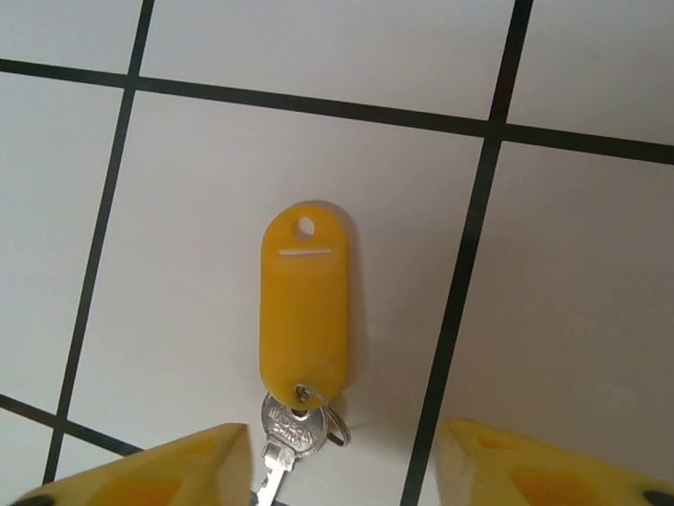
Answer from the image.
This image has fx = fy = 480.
**How far is the key from where the picture was taken in meters? A rough figure will do. Number only.**
0.12

